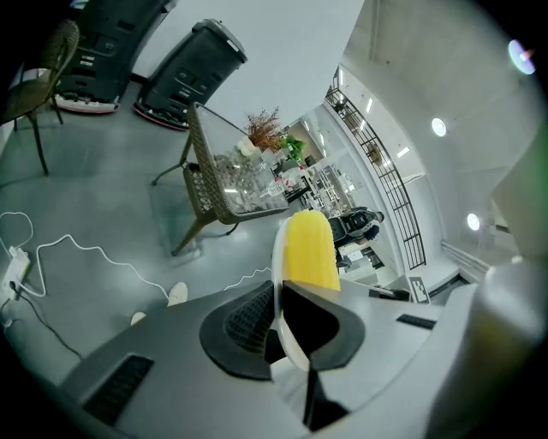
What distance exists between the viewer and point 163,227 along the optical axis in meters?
0.69

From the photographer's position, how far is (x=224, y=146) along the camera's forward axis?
550 millimetres

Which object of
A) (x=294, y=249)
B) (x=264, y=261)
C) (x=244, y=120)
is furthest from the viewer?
(x=244, y=120)

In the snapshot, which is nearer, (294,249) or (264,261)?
(294,249)

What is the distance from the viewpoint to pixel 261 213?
57.6 centimetres

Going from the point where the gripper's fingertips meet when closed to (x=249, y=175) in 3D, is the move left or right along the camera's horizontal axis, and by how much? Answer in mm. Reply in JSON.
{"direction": "left", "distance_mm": 147}

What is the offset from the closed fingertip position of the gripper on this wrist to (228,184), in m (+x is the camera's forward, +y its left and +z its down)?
(0.340, 0.185, -0.180)

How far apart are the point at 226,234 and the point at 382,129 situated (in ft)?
19.93

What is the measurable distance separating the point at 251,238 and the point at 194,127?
1197mm

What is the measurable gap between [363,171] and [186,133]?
5103mm

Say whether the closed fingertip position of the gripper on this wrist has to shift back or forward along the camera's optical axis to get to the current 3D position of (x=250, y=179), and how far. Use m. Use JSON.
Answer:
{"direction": "forward", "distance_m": 0.525}

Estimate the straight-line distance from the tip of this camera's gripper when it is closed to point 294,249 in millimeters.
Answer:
27

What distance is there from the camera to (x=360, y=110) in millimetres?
3662

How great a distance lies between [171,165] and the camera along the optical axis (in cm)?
88.0

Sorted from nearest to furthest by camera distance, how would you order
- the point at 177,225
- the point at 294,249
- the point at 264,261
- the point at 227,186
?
the point at 294,249, the point at 227,186, the point at 177,225, the point at 264,261

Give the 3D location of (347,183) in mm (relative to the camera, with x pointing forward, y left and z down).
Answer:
(4438, -2680, -1366)

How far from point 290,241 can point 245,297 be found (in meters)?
0.06

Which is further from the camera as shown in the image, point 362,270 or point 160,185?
point 362,270

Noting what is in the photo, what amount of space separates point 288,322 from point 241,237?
128.9 cm

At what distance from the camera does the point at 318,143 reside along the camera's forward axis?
4834mm

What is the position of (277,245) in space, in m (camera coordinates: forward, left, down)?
(0.113, -0.001, 0.024)

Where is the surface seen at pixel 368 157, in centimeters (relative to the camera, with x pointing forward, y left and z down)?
(406.3, -354.0, -237.4)

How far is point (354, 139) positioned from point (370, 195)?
219.2cm

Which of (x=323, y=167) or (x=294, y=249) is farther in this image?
(x=323, y=167)

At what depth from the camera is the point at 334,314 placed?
55 millimetres

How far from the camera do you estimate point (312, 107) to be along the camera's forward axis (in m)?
2.79

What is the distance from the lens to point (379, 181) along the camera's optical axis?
150.99 inches
